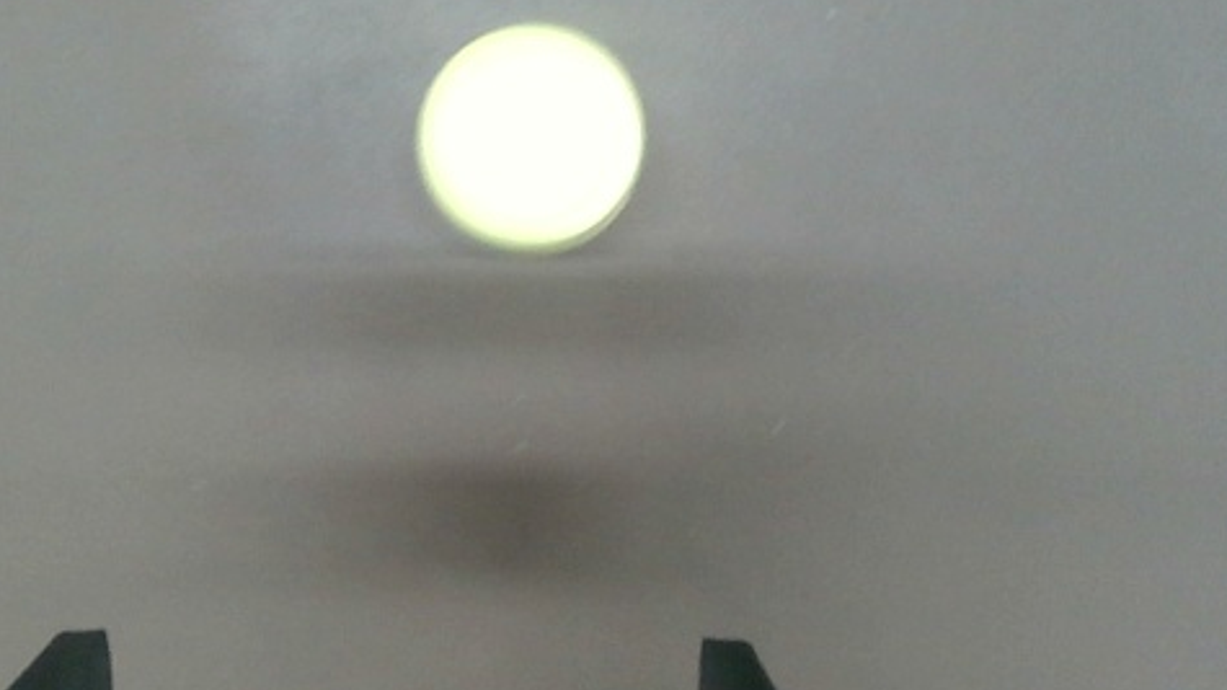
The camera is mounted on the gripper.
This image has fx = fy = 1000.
The real-world width of the yellow cup at (530,138) is close to 0.059 m.
In this image, the depth of the yellow cup at (530,138) is roughly 0.254 m.
